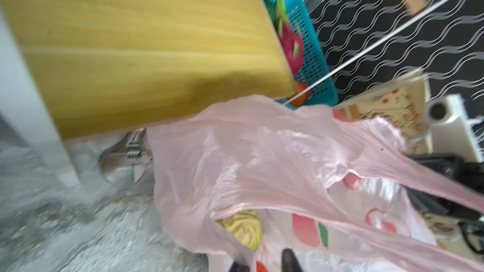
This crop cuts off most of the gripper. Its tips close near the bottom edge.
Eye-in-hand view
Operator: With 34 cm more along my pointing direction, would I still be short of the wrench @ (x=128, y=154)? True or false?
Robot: False.
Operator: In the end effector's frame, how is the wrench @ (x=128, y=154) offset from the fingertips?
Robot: Left 192 mm; down 36 mm; forward 179 mm.
